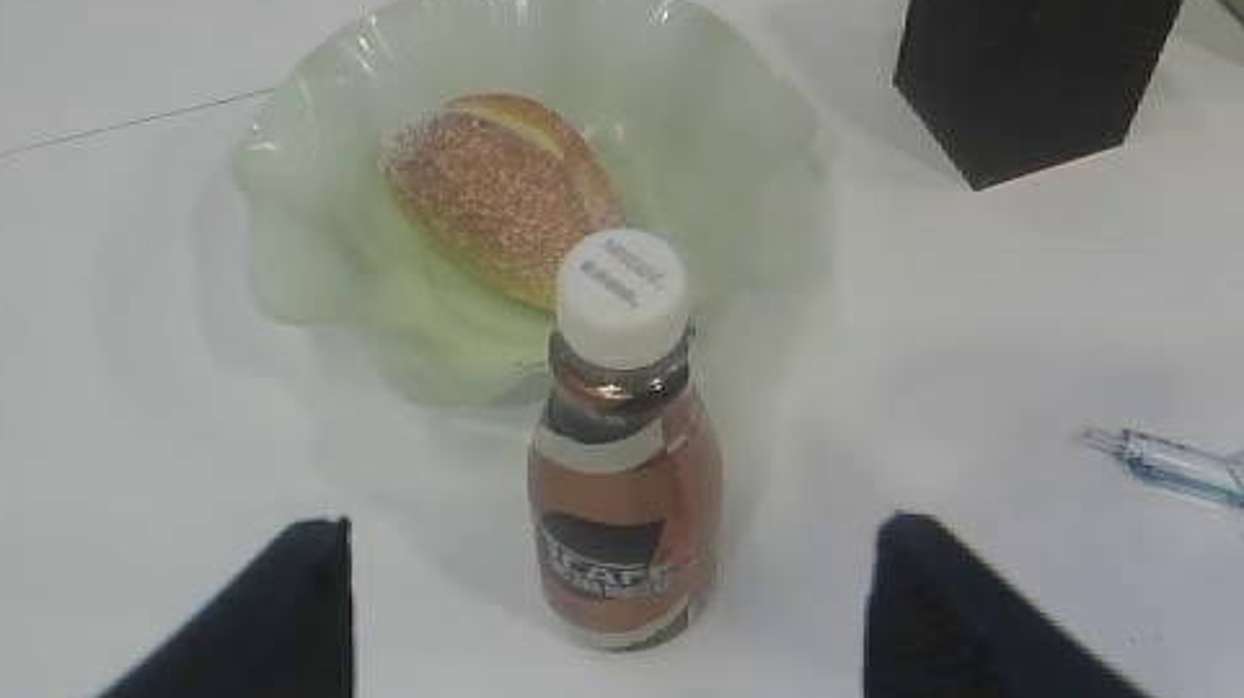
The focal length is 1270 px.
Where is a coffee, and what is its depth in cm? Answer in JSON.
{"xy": [624, 471], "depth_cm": 33.0}
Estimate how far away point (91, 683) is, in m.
0.41
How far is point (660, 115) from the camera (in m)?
0.53
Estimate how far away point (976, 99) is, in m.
0.50
